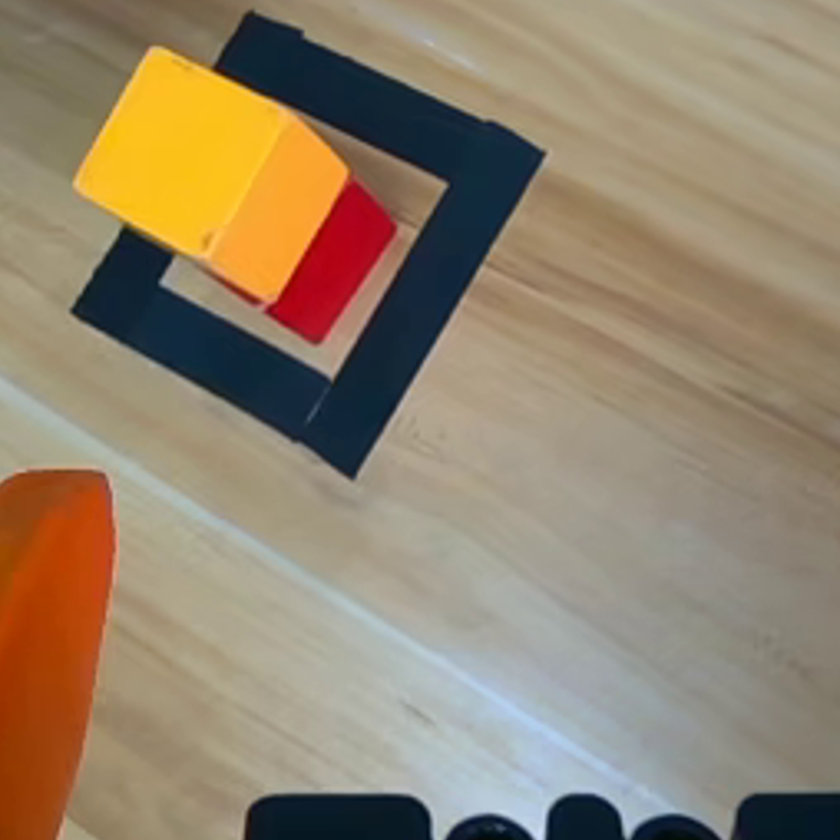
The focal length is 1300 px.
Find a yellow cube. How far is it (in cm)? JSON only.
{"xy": [219, 173], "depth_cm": 28.2}
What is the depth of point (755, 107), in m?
0.337
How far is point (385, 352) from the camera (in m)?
0.351
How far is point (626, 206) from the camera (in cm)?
34.1
